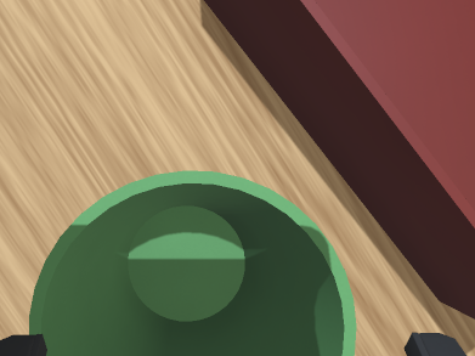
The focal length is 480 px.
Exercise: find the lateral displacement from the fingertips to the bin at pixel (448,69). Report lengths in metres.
right: 0.103 m
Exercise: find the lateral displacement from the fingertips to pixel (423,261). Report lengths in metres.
right: 0.087 m
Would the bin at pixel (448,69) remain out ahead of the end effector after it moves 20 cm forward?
no
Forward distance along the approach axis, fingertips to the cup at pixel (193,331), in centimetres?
5.9 cm
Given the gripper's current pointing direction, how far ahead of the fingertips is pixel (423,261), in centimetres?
7.2 cm
